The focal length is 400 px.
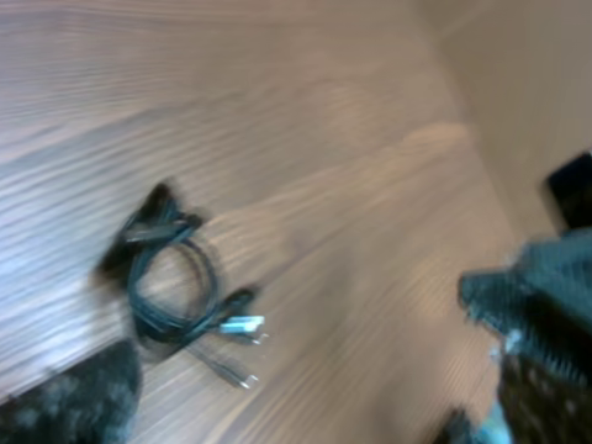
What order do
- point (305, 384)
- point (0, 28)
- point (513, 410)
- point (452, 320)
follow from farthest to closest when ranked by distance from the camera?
point (452, 320), point (305, 384), point (0, 28), point (513, 410)

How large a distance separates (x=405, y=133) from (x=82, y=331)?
51.6cm

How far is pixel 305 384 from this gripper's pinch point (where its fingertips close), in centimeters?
34.1

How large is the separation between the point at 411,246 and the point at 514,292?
38.4cm

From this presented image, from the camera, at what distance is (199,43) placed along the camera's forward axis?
442mm

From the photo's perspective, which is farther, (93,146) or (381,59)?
(381,59)

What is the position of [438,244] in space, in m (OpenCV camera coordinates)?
(0.222, 0.036, 0.610)

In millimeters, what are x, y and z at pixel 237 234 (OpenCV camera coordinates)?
(-58, 13, 409)

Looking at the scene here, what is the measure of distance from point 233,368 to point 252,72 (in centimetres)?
32.7

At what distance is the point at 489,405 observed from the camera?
0.58 meters

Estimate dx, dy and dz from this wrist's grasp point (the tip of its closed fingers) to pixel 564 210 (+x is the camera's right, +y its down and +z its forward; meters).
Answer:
(0.154, -0.041, 0.132)

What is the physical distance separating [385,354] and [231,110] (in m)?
0.34

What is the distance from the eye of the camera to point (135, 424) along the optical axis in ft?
1.03

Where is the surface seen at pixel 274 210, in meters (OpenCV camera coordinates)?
(-0.023, -0.013, 0.444)

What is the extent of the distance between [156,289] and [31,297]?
0.09m

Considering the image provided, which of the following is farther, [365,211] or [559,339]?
[365,211]

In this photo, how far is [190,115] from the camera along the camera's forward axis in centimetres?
41.3

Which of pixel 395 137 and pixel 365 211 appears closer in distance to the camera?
pixel 365 211

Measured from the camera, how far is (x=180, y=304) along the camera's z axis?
358 millimetres

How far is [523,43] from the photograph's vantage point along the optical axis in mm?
660

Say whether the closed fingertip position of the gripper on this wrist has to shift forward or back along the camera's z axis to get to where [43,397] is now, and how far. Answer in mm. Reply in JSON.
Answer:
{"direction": "back", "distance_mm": 27}

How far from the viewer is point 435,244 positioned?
0.61 meters

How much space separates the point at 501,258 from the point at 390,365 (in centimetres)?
37.4

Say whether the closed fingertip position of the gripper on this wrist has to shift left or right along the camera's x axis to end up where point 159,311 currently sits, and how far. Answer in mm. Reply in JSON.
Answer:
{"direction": "left", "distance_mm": 120}

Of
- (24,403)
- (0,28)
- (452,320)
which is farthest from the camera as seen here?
(452,320)

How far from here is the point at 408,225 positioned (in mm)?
580

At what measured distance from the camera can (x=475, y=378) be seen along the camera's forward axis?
0.58 m
